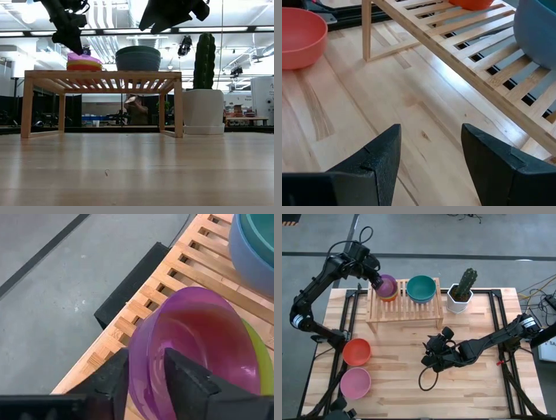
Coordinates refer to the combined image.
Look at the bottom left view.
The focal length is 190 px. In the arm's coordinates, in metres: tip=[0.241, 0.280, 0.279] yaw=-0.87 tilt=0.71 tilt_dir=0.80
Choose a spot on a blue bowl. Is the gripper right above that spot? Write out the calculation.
Blue bowl: at (258, 264)
Spot straight below the gripper: (148, 374)
Offset right in the image ≈ 0.103 m
Offset up in the image ≈ 0.087 m
Image right, in the arm's axes = (cos(yaw), sin(yaw)) = (cos(-0.87), sin(-0.87)) = (0.645, -0.764)
Image up, in the arm's axes = (-sin(yaw), cos(yaw)) = (0.764, 0.645)
Move = offset right × image right + offset up × image up = 0.103 × (0.645, -0.764) + 0.087 × (0.764, 0.645) = (0.133, -0.023) m
New position = tip + move = (0.241, 0.280) + (0.133, -0.023) = (0.374, 0.257) m
Length of the move = √(0.133² + (-0.023)²) = 0.135 m
Lined up (within 0.02 m)? 0.135 ≥ 0.02, so no
